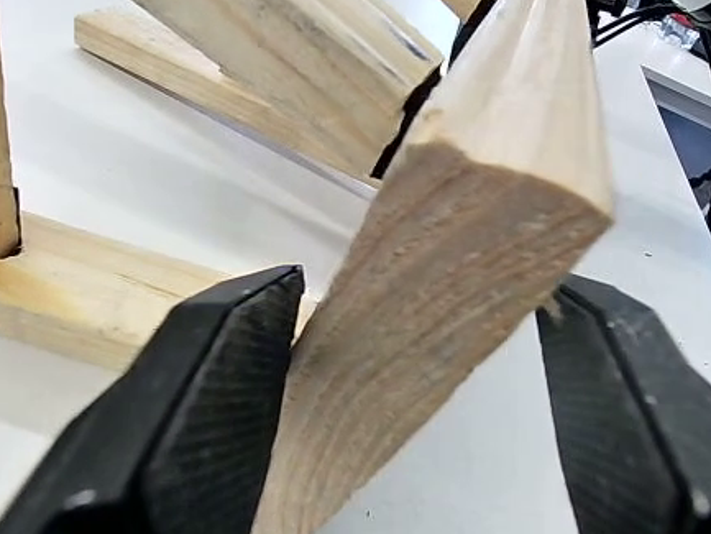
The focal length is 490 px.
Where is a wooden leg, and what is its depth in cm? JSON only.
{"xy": [491, 202], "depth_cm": 6.3}
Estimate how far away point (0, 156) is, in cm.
14.2
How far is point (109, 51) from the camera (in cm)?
28.7
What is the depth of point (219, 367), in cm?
6.4
